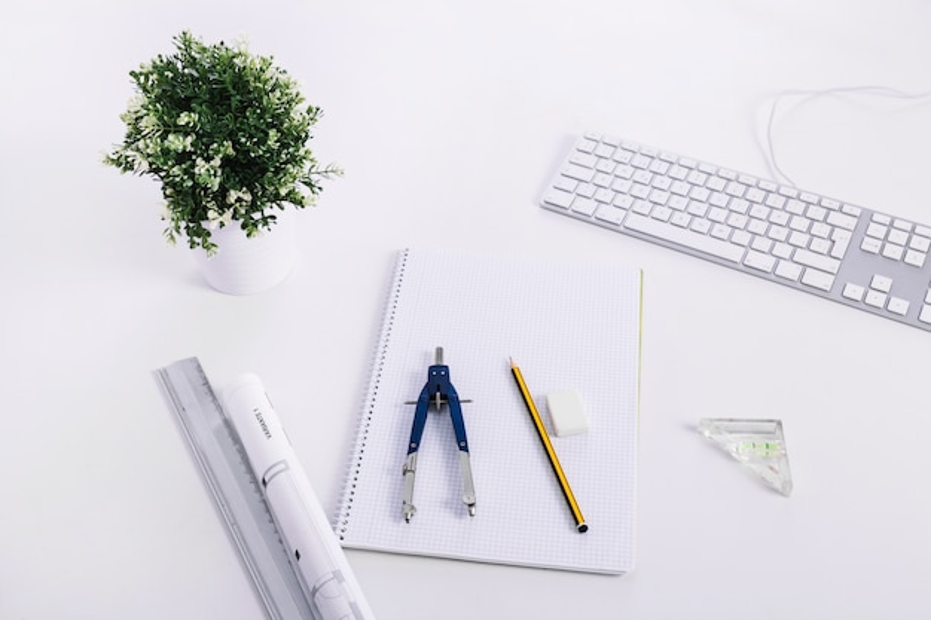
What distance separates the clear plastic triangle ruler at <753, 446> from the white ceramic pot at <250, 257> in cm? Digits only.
47.1
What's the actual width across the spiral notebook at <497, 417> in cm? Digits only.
23.0
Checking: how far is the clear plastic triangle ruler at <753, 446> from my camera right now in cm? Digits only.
107.0
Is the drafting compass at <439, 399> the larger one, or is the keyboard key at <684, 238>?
drafting compass
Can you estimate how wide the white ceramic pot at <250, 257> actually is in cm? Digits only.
8.8
